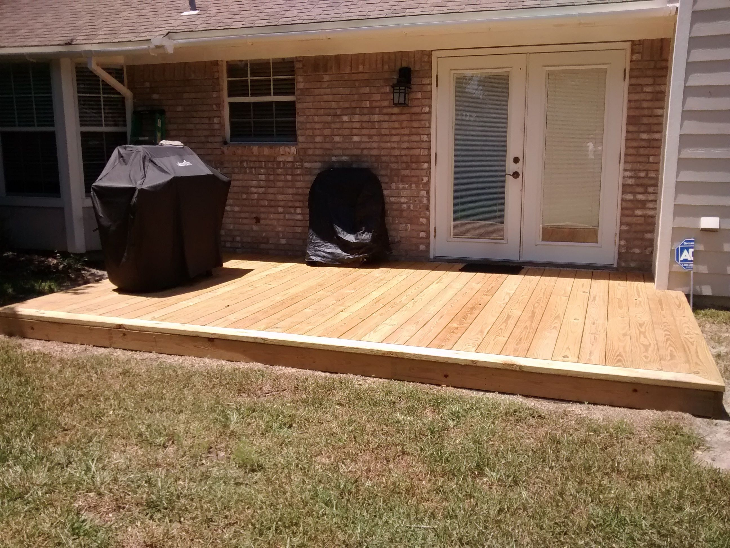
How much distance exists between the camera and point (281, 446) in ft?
11.0

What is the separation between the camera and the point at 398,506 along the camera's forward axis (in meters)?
2.81

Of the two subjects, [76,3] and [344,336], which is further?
[76,3]

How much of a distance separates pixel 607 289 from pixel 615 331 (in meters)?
1.43

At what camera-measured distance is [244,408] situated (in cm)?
382

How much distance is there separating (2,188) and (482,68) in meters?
5.87

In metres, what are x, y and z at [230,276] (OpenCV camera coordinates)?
(-1.37, 0.03, 6.82)

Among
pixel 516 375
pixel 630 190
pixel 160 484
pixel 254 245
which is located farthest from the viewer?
pixel 254 245

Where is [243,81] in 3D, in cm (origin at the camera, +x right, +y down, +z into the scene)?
(-145, -230, 805)

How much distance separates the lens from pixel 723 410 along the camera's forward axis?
3.76 meters

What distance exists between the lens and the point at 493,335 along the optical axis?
4602mm

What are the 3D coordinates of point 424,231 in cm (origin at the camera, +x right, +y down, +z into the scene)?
(66, -47, 751)

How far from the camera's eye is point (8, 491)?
295 centimetres

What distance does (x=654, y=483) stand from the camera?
2943mm

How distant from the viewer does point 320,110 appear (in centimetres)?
767

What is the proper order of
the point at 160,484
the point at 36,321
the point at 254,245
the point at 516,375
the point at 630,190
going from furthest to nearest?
the point at 254,245, the point at 630,190, the point at 36,321, the point at 516,375, the point at 160,484

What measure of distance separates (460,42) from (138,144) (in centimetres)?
408

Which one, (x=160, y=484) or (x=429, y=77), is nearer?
(x=160, y=484)

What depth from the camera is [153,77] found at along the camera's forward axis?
27.5 ft

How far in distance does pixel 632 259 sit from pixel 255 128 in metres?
4.52

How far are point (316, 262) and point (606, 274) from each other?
3.03m

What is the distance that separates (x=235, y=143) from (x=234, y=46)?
113 centimetres

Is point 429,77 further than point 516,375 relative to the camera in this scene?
Yes
